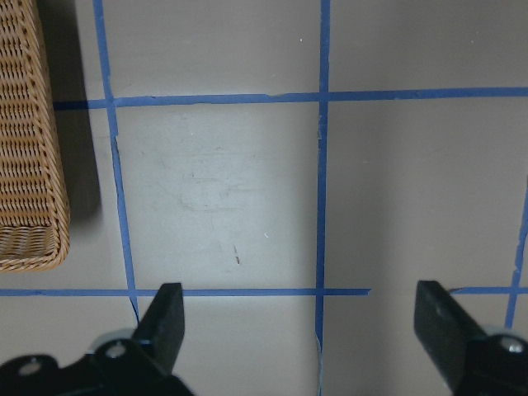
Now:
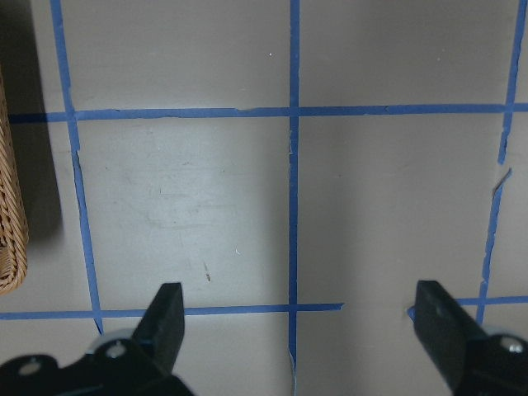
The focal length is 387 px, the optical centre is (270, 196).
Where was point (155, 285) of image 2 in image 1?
[186, 266]
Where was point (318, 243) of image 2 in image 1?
[346, 228]
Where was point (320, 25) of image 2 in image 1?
[350, 11]
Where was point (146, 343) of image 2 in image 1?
on the gripper
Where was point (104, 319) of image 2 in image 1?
[138, 298]
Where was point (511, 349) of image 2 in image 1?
on the gripper
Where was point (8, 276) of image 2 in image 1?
[52, 253]
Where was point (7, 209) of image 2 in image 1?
[51, 189]
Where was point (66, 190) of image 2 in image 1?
[105, 173]
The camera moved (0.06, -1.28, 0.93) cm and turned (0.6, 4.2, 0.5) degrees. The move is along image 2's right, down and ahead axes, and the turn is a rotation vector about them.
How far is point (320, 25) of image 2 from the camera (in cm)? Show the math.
In image 1: (350, 11)
Lens distortion: small
Corrected for the turn = (350, 11) rotated by (-0.6, -4.2, -0.5) degrees = (319, 18)
Shift in y = 18 − 25 = -7 px, too small to triangulate
Estimated depth ≈ 39.7 cm
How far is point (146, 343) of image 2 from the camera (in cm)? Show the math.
In image 1: it moves with the camera, so can't triangulate
Estimated depth ≈ 10.8 cm
